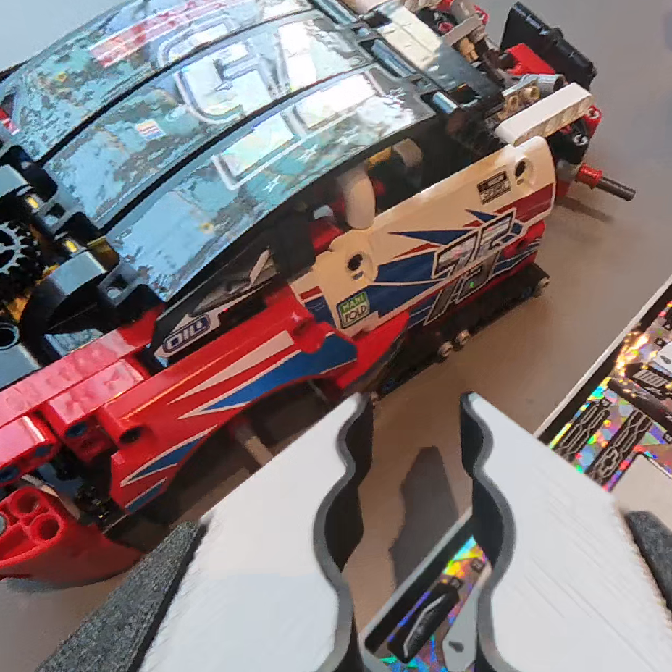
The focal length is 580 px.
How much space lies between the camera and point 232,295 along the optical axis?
14.6 centimetres

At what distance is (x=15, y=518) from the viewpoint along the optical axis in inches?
5.30

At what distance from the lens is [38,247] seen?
155 millimetres

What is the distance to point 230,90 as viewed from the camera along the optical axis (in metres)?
0.163

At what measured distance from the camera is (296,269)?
0.155 m

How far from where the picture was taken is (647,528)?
82 millimetres

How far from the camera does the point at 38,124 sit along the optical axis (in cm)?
16.7

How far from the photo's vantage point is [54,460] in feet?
0.468

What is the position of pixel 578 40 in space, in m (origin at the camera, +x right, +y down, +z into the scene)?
(0.119, -0.137, 0.300)

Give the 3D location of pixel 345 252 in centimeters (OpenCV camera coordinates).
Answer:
(0.4, -2.0, 16.2)

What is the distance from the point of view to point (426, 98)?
0.168m
